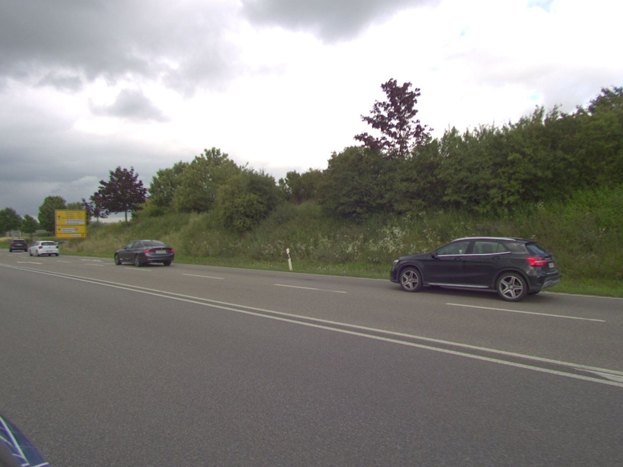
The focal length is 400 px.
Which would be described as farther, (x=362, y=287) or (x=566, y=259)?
(x=362, y=287)

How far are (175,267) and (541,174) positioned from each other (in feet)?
62.5

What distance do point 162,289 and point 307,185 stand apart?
22839 mm

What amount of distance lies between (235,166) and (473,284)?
44.4 m

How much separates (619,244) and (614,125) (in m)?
4.99

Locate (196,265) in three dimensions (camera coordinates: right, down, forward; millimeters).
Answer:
(-7040, 1900, 25002)

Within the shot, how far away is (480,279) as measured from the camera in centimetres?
983

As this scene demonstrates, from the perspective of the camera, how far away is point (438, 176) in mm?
19811

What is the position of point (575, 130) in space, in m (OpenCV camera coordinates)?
(11.10, -4.18, 16.47)

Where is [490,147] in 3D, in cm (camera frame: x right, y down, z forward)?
(866, -403, 1909)

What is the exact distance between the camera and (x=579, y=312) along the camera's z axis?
7.93m

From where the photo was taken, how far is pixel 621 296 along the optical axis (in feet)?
33.3

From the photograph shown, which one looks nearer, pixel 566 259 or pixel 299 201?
pixel 566 259

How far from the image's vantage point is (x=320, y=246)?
22188mm

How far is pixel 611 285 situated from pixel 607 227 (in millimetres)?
3246

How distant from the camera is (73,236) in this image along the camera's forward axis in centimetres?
5899

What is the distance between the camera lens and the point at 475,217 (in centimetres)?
1882

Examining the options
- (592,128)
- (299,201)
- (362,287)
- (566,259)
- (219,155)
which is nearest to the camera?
(566,259)

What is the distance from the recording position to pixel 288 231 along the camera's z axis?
26802 millimetres

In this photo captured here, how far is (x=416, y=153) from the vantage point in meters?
21.9

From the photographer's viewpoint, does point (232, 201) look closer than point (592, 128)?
No

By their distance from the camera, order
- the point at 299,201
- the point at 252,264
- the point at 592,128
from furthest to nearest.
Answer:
the point at 299,201 > the point at 252,264 > the point at 592,128

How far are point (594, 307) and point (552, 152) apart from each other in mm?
10571
